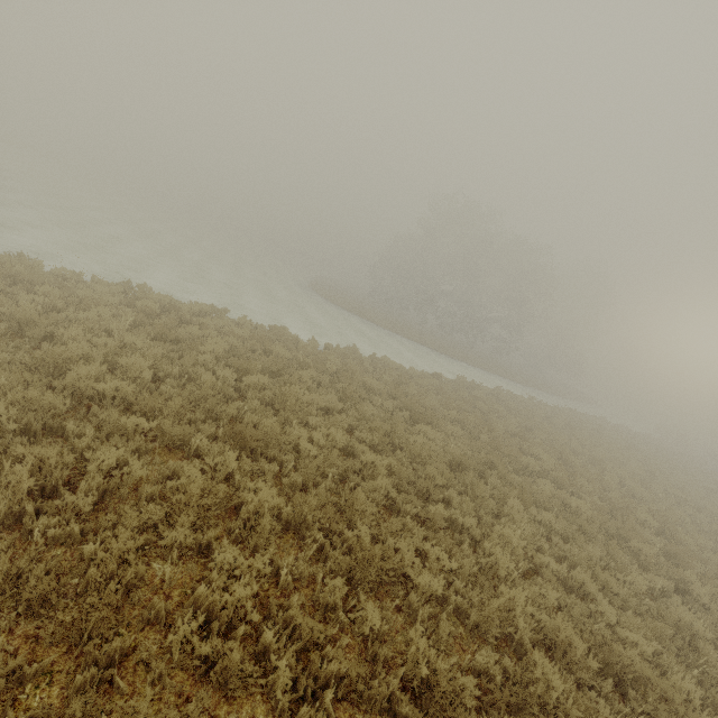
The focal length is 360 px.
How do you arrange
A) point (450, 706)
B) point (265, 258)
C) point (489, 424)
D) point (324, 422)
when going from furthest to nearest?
point (265, 258), point (489, 424), point (324, 422), point (450, 706)

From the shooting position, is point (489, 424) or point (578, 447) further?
point (578, 447)

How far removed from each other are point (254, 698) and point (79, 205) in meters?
35.0

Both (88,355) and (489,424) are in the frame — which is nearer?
(88,355)

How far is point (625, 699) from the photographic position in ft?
17.2

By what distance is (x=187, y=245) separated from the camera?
33.2 m

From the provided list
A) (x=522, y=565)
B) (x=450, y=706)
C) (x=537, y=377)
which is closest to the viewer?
(x=450, y=706)

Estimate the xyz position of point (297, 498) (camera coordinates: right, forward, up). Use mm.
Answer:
(-970, 5695, -2216)

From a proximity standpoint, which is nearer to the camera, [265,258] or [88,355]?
[88,355]

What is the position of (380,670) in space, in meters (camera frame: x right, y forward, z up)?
(0.25, 4.04, -3.51)

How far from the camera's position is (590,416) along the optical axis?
30.8 metres

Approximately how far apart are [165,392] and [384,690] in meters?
6.31

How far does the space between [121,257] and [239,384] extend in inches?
577

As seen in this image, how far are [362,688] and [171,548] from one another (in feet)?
8.95

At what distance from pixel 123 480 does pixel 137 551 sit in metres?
1.09

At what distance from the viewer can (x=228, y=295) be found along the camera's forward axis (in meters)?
20.8

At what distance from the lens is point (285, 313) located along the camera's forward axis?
22.8 meters

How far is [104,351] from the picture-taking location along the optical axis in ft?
23.9

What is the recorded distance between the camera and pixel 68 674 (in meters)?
3.06

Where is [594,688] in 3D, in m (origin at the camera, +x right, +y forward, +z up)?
(3.31, 5.05, -4.64)
